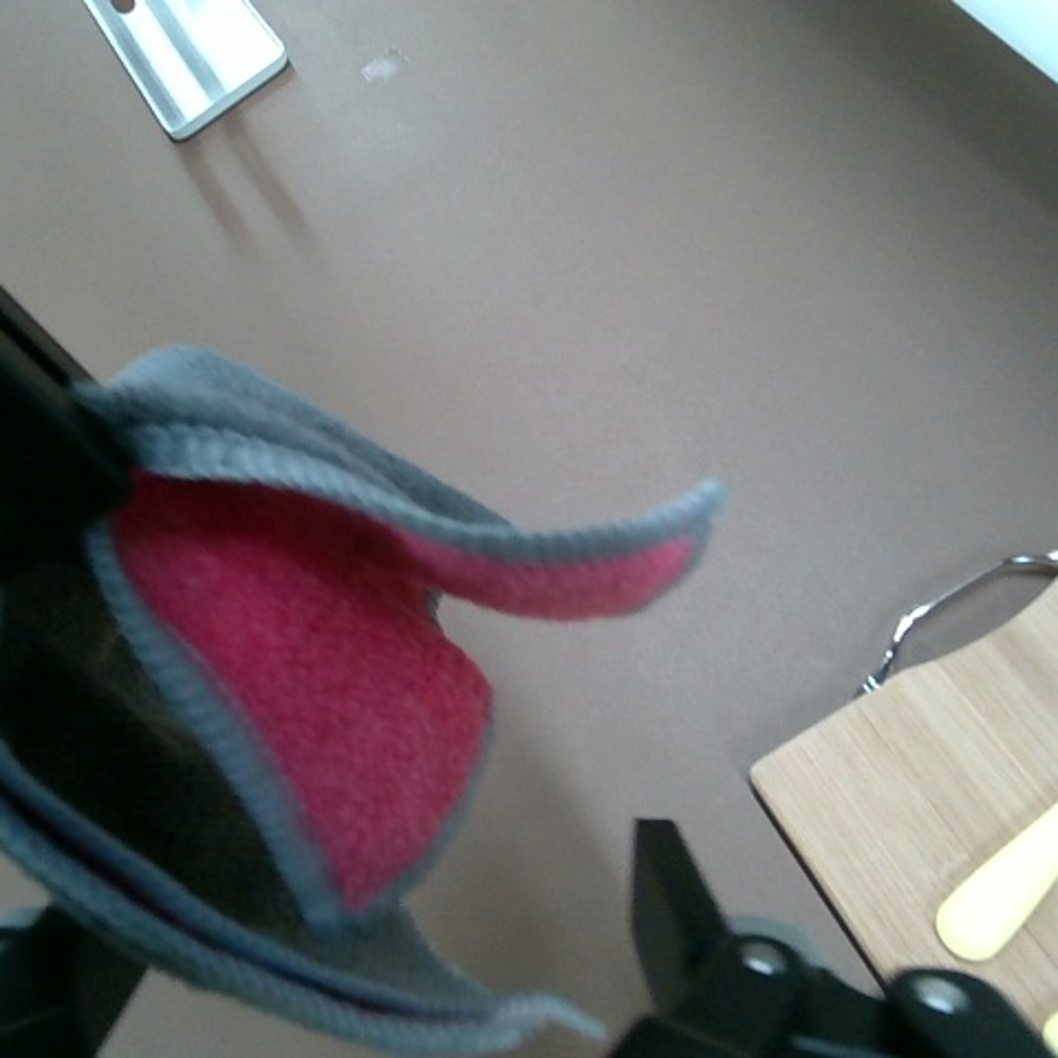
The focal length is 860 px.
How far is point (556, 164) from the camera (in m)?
0.502
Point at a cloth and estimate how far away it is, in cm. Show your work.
Position in the image: (212, 721)
Endpoints: (160, 965), (305, 402)
Size in the image = sqrt((305 - 160)**2 + (965 - 402)**2) = 581 px
Physical size ~ 7.3 cm
Distance from the camera = focal length * physical size / size in the image = 860 * 7.3 / 581 = 10.8 cm
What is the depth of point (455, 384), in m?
0.472
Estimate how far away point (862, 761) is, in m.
0.351
